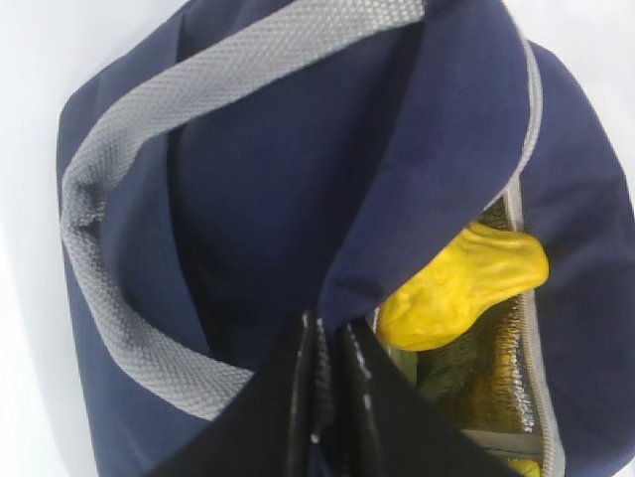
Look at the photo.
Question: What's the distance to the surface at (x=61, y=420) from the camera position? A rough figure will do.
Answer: ~25 centimetres

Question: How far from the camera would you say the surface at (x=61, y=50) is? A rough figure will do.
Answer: ~28 centimetres

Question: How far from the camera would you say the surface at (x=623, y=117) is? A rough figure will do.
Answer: ~57 centimetres

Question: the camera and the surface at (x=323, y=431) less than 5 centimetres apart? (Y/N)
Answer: N

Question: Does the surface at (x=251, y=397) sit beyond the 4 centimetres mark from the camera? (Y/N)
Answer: Y

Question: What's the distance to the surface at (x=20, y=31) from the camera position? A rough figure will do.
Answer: ~27 centimetres

